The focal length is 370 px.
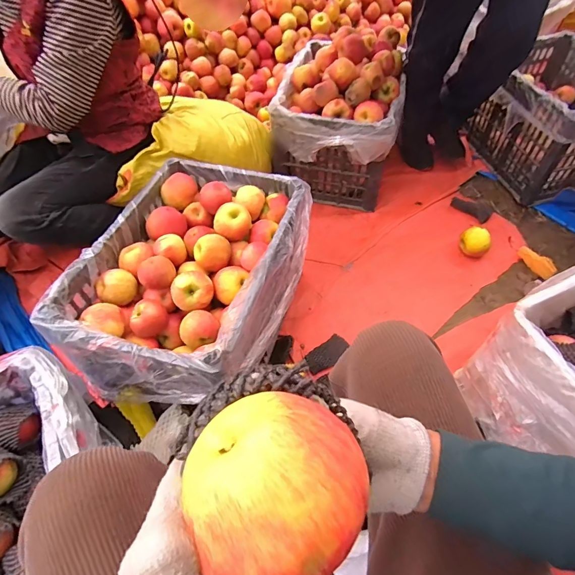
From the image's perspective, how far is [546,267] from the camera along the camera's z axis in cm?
103.1

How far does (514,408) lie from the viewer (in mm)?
649

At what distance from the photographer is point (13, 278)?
1032 millimetres

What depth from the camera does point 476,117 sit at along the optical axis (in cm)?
138.1

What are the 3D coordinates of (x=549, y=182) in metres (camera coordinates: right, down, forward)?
(0.840, -0.336, 1.203)

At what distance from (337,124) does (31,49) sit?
70.1cm

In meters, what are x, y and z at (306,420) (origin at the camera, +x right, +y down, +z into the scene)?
(0.008, 0.054, 0.153)

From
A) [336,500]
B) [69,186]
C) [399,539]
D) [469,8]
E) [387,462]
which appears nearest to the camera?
[336,500]

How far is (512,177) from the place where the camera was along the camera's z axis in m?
1.28

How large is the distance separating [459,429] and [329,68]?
101.8 cm

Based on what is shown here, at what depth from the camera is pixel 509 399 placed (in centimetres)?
65.6

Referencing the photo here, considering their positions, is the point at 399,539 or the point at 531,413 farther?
the point at 531,413

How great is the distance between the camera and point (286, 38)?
1646 mm

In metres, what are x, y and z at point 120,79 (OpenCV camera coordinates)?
(-0.387, -0.483, 0.869)

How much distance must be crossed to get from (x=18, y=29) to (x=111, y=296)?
1.873ft

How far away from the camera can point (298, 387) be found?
0.20m

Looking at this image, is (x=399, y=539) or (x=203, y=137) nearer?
(x=399, y=539)

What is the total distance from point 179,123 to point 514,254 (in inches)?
39.86

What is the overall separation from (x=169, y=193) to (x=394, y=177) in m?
0.78

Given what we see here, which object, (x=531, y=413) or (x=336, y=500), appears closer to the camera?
(x=336, y=500)

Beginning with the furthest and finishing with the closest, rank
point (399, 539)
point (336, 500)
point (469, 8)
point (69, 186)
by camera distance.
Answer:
point (469, 8)
point (69, 186)
point (399, 539)
point (336, 500)

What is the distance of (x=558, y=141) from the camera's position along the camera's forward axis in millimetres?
1069

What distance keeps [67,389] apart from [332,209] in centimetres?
92.5
